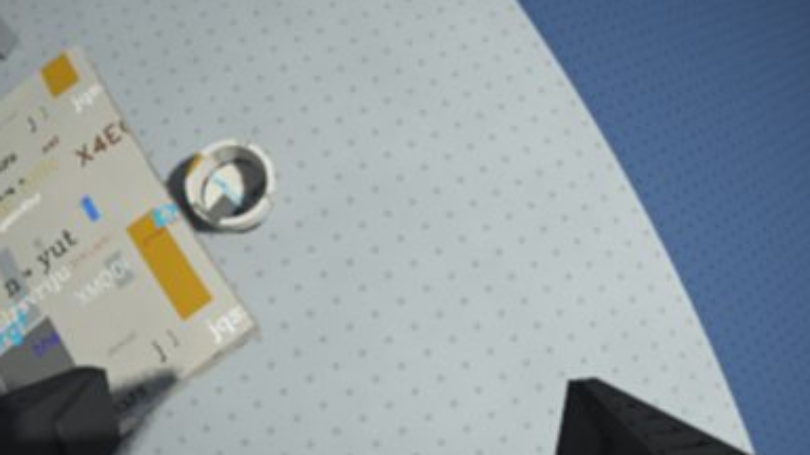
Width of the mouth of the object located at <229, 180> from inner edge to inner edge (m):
0.037
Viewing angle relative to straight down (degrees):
16
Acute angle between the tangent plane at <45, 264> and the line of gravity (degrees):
90
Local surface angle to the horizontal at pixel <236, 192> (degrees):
0
